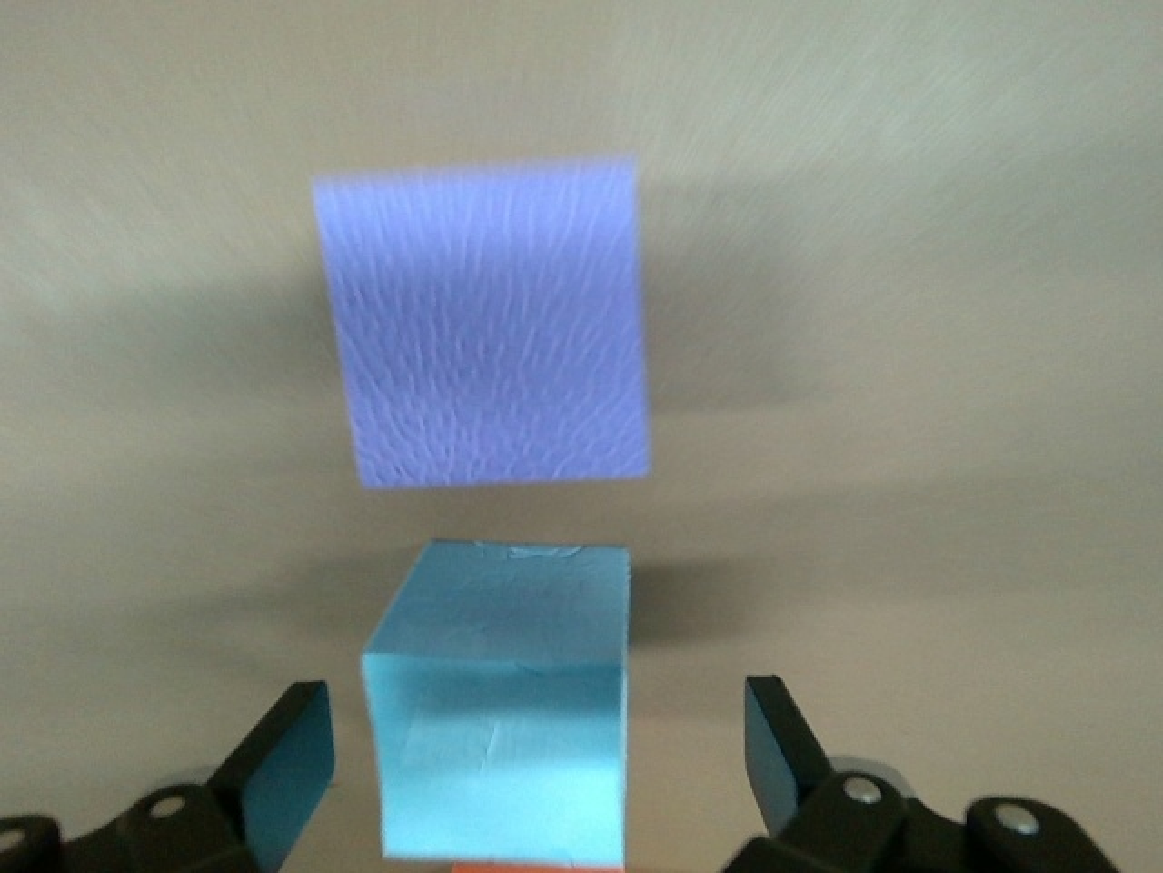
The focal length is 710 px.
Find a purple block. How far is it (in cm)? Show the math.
Pixel: (486, 304)
Opposite edges: (474, 169), (490, 482)
Size in pixels = √((490 - 474)² + (482 - 169)²) = 313 px
True size ≈ 8.6 cm
Distance from the camera = focal length · true size / size in pixels = 710 · 8.6 / 313 = 19.5 cm
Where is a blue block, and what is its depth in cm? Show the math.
Pixel: (495, 659)
Opposite edges: (369, 702), (625, 706)
Size in pixels = √((625 - 369)² + (706 - 702)²) = 256 px
True size ≈ 5.6 cm
Distance from the camera = focal length · true size / size in pixels = 710 · 5.6 / 256 = 15.5 cm
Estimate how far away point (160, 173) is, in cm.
18.2
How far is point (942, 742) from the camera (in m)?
0.223
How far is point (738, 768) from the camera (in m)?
0.229
